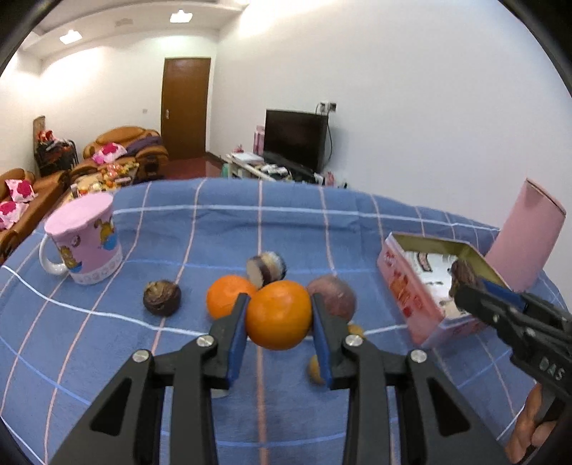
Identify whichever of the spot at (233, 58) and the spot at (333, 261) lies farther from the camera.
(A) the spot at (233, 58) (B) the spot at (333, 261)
A
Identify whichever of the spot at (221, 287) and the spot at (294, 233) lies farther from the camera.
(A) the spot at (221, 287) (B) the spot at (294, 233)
B
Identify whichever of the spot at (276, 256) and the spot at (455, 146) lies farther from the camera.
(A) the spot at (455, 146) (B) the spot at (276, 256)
A
